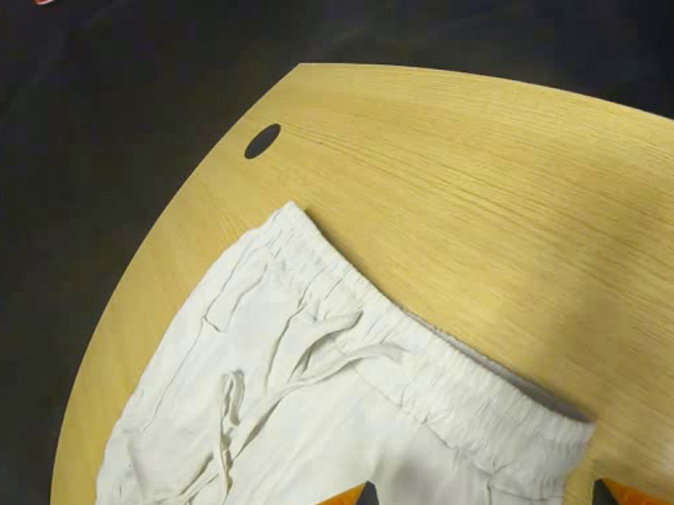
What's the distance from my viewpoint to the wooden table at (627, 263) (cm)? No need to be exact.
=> Approximately 16 centimeters.
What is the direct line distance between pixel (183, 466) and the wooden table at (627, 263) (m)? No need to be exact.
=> 0.34 meters
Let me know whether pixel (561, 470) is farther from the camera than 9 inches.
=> Nope
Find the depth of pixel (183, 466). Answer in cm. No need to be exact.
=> 28 centimeters.
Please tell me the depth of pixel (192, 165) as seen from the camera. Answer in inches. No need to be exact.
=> Maybe 22 inches.
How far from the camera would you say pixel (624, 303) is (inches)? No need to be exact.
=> Pixel (624, 303) sits about 6 inches away.
